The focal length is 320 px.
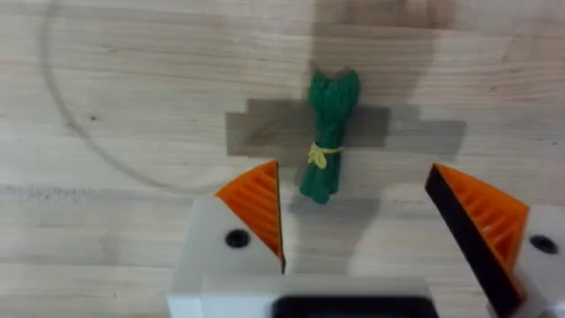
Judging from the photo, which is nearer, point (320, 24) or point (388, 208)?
point (320, 24)

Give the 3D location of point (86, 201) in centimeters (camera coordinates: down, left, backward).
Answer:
(3.5, 16.9, -28.0)

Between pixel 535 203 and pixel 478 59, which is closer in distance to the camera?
pixel 478 59

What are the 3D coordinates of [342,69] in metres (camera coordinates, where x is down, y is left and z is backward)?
(-0.065, -0.044, -0.226)

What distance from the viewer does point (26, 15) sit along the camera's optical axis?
0.691ft

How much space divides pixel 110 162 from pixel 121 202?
0.04 m

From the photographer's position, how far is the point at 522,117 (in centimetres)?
24.3

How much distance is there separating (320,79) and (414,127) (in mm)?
87

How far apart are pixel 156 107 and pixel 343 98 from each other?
137mm

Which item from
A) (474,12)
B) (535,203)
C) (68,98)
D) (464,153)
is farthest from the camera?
(535,203)

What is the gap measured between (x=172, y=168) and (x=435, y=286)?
0.932 ft

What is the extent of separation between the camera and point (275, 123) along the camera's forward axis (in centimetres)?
24.5

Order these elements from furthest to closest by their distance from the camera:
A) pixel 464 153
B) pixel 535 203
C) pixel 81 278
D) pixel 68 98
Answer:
pixel 81 278
pixel 535 203
pixel 464 153
pixel 68 98

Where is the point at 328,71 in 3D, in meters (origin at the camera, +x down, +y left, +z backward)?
(-0.064, -0.035, -0.227)

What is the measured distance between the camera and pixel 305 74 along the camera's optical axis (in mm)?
228

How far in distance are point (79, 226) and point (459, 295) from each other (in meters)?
0.38

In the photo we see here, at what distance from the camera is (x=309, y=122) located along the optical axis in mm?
245

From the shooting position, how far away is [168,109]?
240mm

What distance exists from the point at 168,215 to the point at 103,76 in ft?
0.41

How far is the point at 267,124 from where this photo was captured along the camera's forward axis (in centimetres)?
24.6

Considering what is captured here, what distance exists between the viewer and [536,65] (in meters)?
0.23

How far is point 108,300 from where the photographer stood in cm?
34.2

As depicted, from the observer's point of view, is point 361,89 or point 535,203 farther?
point 535,203
